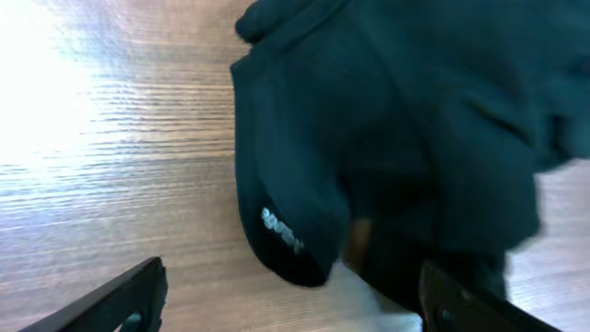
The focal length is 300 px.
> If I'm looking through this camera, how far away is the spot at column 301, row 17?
Estimated at 155 mm.
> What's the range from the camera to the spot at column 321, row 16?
It's about 153 mm away.
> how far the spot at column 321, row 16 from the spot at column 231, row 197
I'd say 113 mm.
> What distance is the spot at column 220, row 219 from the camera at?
181 mm or so.
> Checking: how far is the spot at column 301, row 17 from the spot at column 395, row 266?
They're about 155 mm apart.
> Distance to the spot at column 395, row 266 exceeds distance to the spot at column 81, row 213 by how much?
Estimated 27 mm.
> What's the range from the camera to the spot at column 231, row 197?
181 mm.
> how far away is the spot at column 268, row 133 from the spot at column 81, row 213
They're about 110 mm apart.
